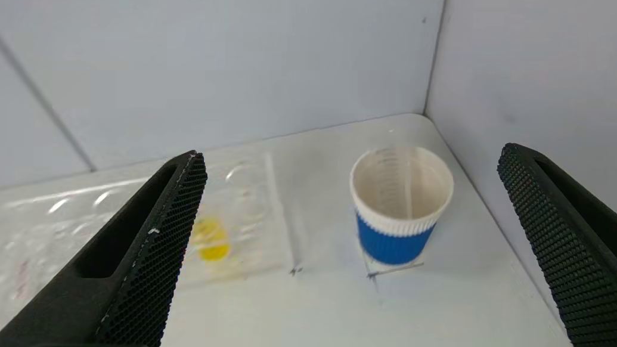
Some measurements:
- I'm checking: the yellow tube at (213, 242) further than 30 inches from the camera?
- no
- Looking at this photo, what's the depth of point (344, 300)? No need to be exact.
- 13 inches
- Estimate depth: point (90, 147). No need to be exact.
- 17 inches
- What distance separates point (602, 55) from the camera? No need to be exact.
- 9 inches
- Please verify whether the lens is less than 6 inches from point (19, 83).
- no
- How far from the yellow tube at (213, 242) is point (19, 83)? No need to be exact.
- 9 inches
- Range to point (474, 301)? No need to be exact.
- 13 inches
